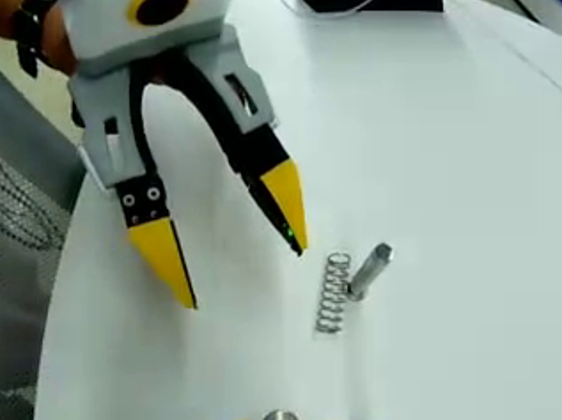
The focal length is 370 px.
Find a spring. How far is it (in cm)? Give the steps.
Location: (337, 268)
Opposite edges: (327, 331), (340, 254)
Apparent span = √((340 - 327)² + (331 - 254)²) = 78 px
Real span ≈ 5.2 cm
Depth = focal length · real span / apparent span = 370 · 5.2 / 78 = 24.7 cm
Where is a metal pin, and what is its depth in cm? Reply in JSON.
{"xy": [380, 256], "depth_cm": 19.3}
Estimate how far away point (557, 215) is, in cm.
30.0
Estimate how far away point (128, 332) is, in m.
0.219
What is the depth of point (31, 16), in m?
0.156
